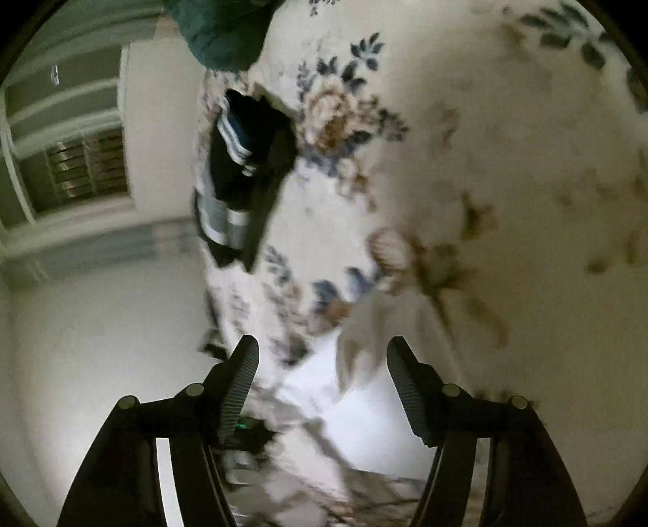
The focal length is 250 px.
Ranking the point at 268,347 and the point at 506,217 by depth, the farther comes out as the point at 268,347.
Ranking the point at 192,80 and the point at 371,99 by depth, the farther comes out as the point at 192,80.
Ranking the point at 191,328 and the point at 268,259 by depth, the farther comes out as the point at 191,328.
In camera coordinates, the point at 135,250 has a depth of 78.8 in.
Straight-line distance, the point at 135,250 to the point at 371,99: 103.3 in.
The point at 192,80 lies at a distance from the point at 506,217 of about 65.8 in.
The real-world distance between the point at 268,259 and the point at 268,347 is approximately 7.9 in.
